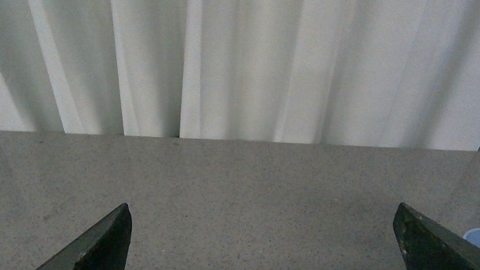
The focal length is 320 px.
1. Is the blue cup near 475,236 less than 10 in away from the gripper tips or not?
no
